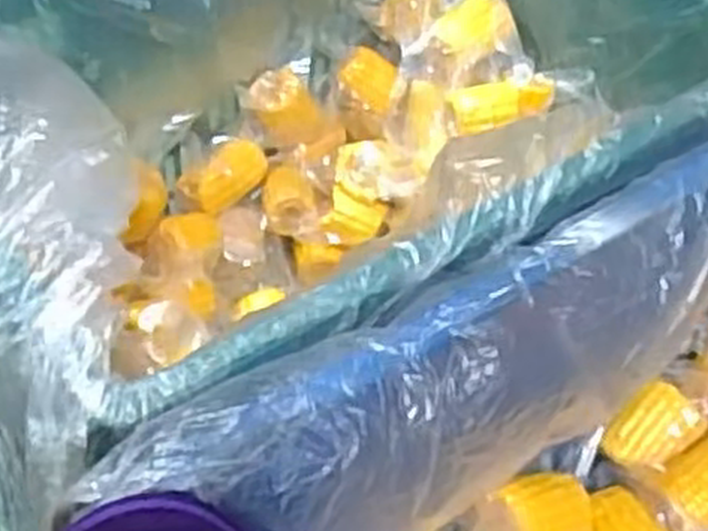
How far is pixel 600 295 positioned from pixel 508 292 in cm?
5.7

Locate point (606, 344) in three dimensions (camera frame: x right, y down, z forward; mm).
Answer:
(126, 39, 513)

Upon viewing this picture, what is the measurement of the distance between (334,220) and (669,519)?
1.088 ft

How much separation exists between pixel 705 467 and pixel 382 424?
353 millimetres

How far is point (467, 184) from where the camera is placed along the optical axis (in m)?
0.53

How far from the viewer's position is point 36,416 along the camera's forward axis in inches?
15.70

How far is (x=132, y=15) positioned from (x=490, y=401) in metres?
0.36

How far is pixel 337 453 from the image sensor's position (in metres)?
0.41

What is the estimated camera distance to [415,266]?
50.0cm

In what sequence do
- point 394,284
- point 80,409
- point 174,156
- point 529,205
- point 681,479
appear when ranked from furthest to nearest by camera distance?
point 174,156
point 681,479
point 529,205
point 394,284
point 80,409

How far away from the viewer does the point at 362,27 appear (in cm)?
85.7

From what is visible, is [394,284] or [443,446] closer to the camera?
[443,446]

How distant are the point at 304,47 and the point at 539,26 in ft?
0.64

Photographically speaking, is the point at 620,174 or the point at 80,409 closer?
the point at 80,409

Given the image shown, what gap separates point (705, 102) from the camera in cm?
61.0

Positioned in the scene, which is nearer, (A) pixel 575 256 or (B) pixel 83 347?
(B) pixel 83 347

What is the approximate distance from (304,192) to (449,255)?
0.34 metres

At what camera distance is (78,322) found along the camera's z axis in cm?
42.3

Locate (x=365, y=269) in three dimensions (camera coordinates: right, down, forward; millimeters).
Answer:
(5, 2, 486)

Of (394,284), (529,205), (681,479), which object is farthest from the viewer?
(681,479)

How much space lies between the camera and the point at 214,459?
0.39m

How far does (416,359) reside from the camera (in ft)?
1.44

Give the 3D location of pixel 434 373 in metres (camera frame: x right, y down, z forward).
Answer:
(0.034, 0.046, 0.440)
